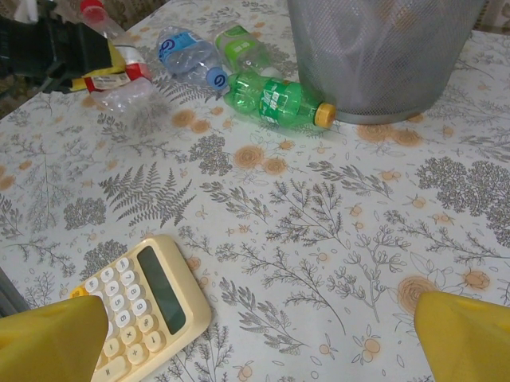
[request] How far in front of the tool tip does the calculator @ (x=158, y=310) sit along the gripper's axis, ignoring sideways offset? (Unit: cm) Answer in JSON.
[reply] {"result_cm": 16.0}
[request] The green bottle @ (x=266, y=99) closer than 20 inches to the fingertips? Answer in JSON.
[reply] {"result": true}
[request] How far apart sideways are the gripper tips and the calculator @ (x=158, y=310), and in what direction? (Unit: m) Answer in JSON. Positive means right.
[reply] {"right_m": -0.099}
